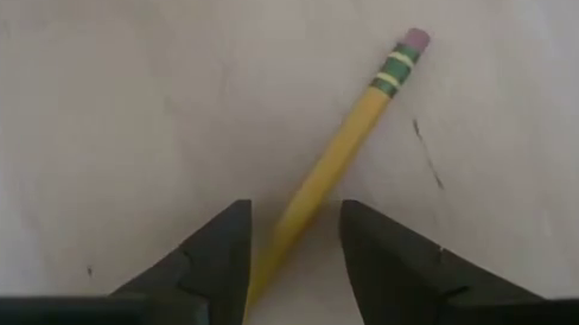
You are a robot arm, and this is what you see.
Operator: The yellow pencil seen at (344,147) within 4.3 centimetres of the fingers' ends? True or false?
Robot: true
